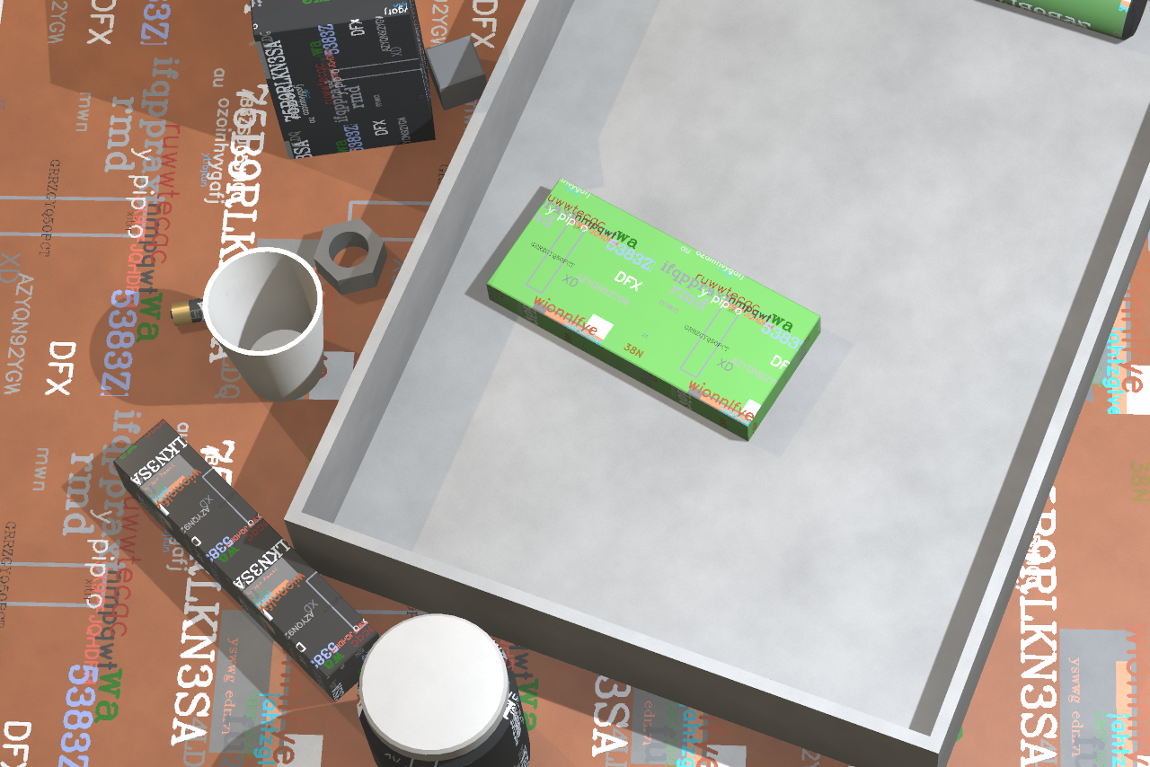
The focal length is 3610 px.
In camera coordinates, point (x=198, y=579) has a depth of 215 cm.
The distance from the camera to the box near (x=248, y=558) is 211 cm.
Seen from the camera, the nut near (x=346, y=239) lies at a depth of 223 cm.
The camera is separated from the jar near (x=441, y=698) by 198 cm.
Point (x=642, y=92) has a depth from the camera of 227 cm.
Seen from the camera, point (x=1033, y=193) lies at a depth of 222 cm.
The range from the camera to point (x=590, y=709) is 210 cm.
Measured from the camera, point (x=942, y=386) is 217 cm away.
